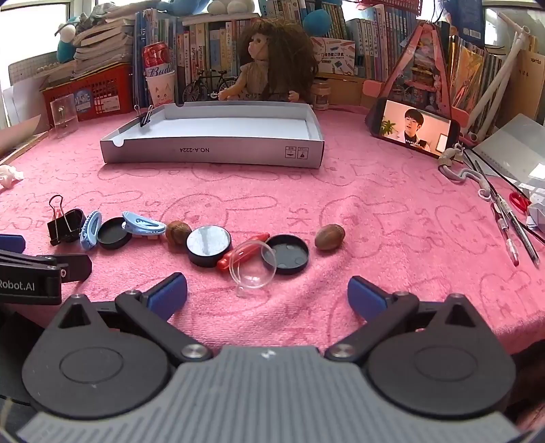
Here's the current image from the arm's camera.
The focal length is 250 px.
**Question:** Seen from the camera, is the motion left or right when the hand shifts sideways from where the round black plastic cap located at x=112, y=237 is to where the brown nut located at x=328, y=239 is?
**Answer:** right

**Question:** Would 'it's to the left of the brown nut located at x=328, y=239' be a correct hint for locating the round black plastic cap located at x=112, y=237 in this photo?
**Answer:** yes

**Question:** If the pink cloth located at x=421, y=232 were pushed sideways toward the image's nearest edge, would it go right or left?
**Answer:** right

